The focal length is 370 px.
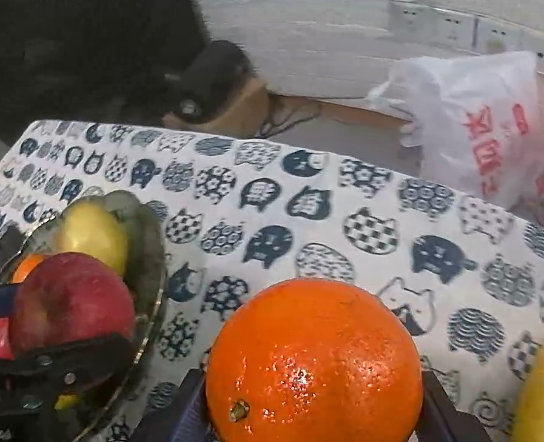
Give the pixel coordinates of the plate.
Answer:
(150, 280)

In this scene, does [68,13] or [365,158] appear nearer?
[68,13]

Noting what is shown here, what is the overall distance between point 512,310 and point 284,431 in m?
0.213

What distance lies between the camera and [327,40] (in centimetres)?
77.6

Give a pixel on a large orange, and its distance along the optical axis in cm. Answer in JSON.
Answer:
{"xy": [314, 386], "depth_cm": 7.6}

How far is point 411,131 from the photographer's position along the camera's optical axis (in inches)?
27.17

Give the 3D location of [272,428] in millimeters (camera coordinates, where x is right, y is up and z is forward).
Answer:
(-1, -47, 77)

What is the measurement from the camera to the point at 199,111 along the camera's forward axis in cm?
84.0

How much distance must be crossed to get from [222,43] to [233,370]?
968 millimetres

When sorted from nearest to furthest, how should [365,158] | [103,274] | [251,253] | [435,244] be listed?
[103,274]
[435,244]
[251,253]
[365,158]

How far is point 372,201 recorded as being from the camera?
27.7 centimetres

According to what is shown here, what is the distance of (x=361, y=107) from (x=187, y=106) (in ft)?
1.357

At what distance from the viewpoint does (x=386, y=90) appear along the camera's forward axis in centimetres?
63.3

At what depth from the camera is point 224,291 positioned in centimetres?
26.4

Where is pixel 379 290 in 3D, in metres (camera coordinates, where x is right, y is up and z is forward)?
(0.073, -0.046, 0.242)

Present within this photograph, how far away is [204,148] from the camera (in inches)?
14.17

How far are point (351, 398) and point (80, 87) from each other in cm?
82.1

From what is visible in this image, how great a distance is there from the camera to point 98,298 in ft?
0.523

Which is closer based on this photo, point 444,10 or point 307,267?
point 307,267
